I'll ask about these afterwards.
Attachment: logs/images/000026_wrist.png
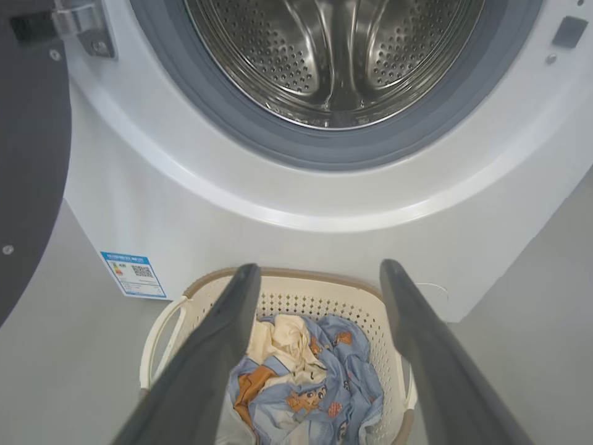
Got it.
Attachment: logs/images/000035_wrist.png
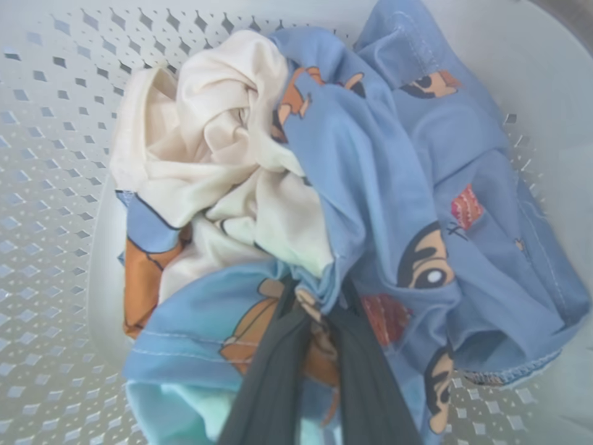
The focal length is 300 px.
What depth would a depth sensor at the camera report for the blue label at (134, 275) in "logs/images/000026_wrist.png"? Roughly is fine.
about 463 mm

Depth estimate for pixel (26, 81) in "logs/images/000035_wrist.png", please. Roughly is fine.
about 147 mm

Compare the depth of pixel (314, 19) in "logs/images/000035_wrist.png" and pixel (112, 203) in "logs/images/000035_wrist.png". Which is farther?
pixel (112, 203) in "logs/images/000035_wrist.png"

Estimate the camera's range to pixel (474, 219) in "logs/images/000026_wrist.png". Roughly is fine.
about 344 mm

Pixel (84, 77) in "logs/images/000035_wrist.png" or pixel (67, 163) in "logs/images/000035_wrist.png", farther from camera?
pixel (67, 163) in "logs/images/000035_wrist.png"

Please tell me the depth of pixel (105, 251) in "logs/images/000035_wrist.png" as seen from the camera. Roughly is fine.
about 215 mm

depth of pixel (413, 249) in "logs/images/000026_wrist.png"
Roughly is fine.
about 388 mm

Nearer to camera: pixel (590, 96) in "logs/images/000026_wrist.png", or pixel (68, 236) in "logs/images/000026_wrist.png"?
pixel (590, 96) in "logs/images/000026_wrist.png"

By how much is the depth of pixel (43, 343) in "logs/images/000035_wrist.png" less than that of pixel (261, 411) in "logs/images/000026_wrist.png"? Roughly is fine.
181 mm

